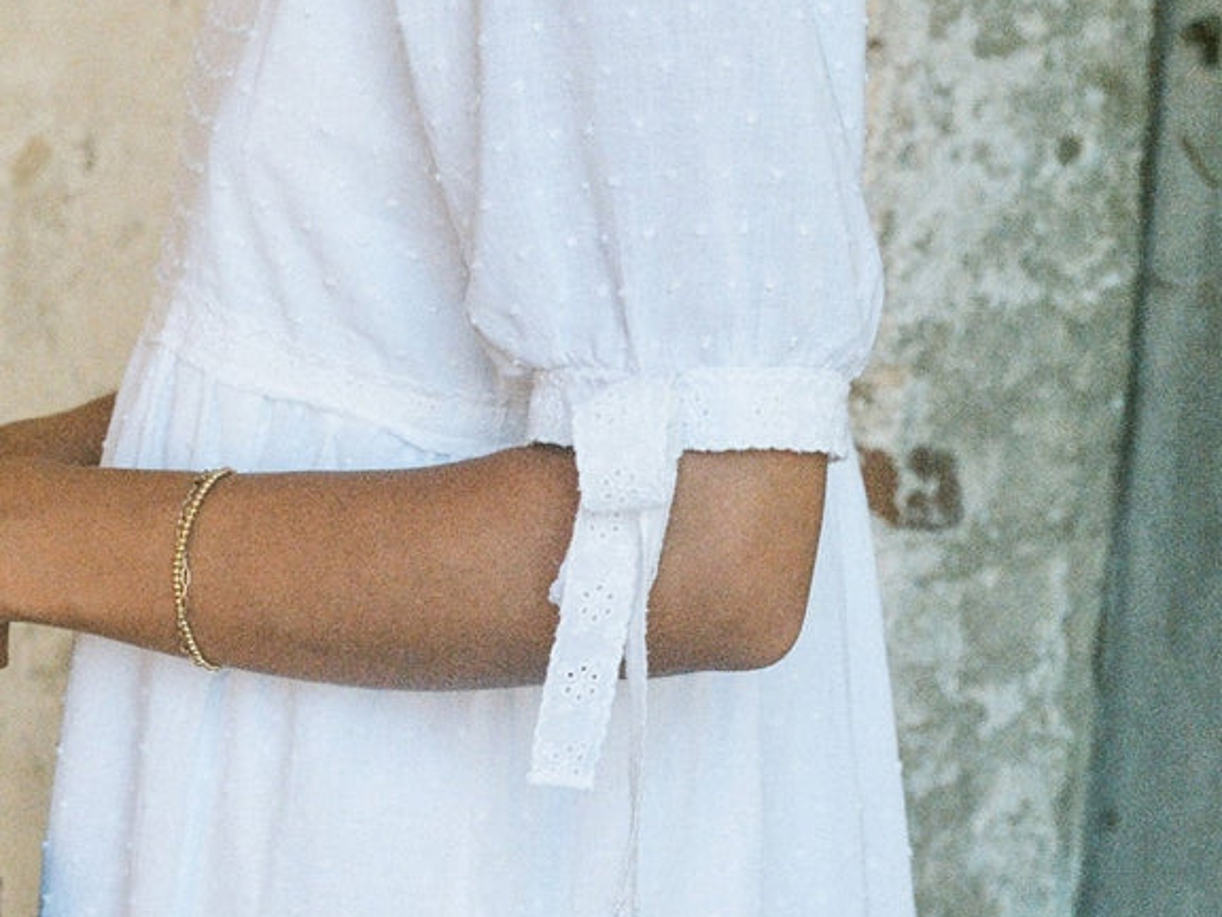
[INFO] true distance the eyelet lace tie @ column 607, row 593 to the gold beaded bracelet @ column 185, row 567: 0.16 m
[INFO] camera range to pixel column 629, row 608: 1.15 m
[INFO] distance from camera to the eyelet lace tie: 1.15 m
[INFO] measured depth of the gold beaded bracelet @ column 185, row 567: 1.23 m
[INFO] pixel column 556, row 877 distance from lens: 1.27 m
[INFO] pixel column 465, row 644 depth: 1.20 m
